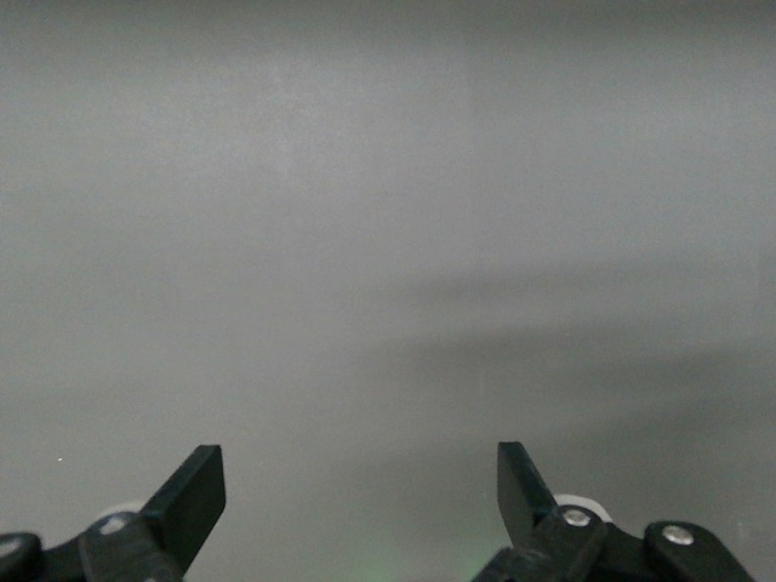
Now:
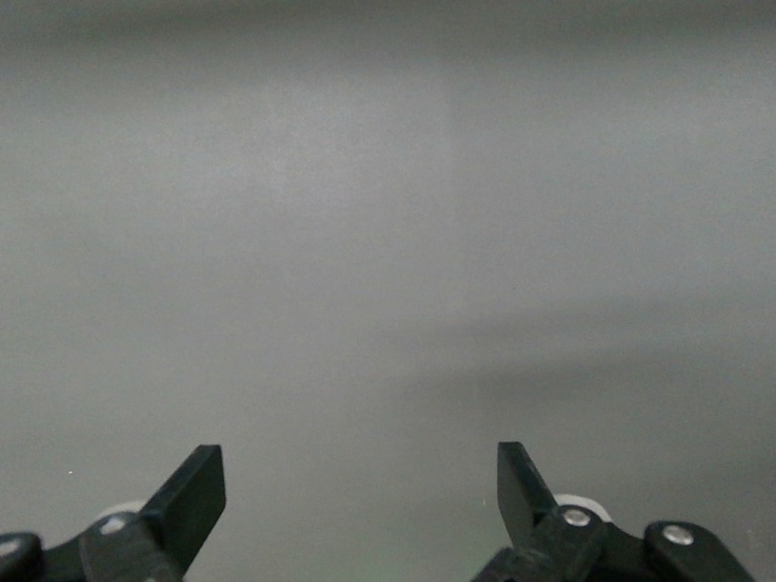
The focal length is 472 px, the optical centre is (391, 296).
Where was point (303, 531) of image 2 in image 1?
[303, 520]
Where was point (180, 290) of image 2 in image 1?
[176, 275]
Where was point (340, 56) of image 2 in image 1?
[355, 28]
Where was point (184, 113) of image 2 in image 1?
[183, 84]
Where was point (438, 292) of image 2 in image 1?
[449, 285]
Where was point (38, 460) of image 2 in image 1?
[25, 447]
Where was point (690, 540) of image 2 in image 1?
on the gripper
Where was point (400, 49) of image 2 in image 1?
[421, 23]
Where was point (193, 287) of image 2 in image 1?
[191, 273]
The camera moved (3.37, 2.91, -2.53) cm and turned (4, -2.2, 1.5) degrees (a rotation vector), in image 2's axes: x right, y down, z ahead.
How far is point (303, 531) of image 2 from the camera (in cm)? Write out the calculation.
In image 1: (303, 520)
Lens distortion: small
Corrected for the turn = (303, 520) rotated by (-4, 2.2, -1.5) degrees = (325, 562)
Shift in y = 562 - 531 = 31 px
Pixels from centre = 562 - 296 = 266 px
Depth = (focal length × move down - pixels from centre × move ahead) / shift = (472 × 2.91 - 266 × (-2.53)) / 31 = (1373.52 - (-672.98)) / 31 = 2046.5 / 31 = 66.0 cm
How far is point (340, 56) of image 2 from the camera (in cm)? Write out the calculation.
In image 1: (355, 28)
Lens distortion: small
Corrected for the turn = (355, 28) rotated by (-4, 2.2, -1.5) degrees = (368, 71)
Shift in x = 368 - 340 = 28 px
Pixels from centre = 368 - 391 = -23 px
Depth = (focal length × move right - pixels from centre × move ahead) / shift = (472 × 3.37 - (-23) × (-2.53)) / 28 = (1590.64 - 58.19) / 28 = 1532.45 / 28 = 54.7 cm
